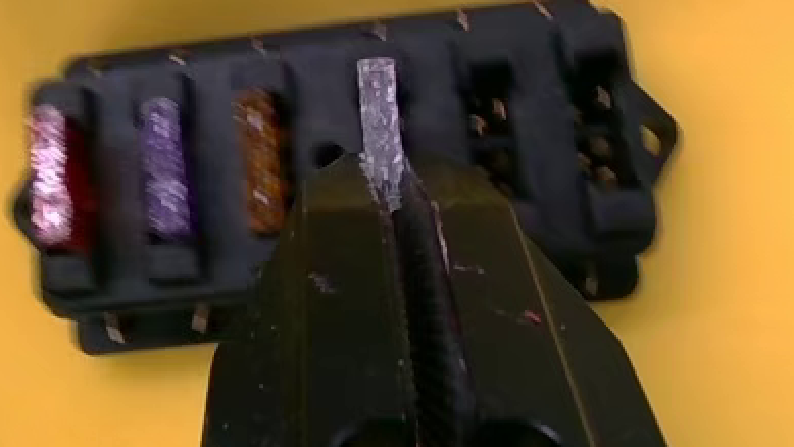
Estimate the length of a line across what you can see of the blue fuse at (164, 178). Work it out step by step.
Physical span ≈ 2.0 cm
Edges: (158, 98), (170, 240)
Apparent span = √((170 − 158)² + (240 − 98)²) = 143 px
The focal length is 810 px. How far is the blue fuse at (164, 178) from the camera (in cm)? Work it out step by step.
Depth = focal length × physical span ÷ apparent span = 810 × 2.0 ÷ 143 = 11.3 cm
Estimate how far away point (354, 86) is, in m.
0.11
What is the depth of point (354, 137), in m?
0.11
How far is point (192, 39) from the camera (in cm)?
14.6
